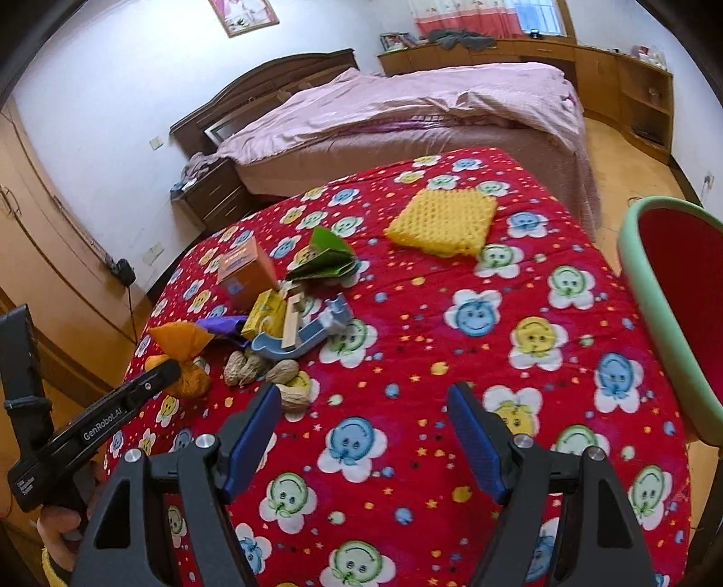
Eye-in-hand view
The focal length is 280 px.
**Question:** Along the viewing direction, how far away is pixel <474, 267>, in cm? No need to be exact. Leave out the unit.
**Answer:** 19

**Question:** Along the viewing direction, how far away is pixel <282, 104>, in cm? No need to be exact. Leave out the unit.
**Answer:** 179

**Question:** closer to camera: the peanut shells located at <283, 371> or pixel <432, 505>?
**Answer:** pixel <432, 505>

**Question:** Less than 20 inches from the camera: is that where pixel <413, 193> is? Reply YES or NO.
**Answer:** YES

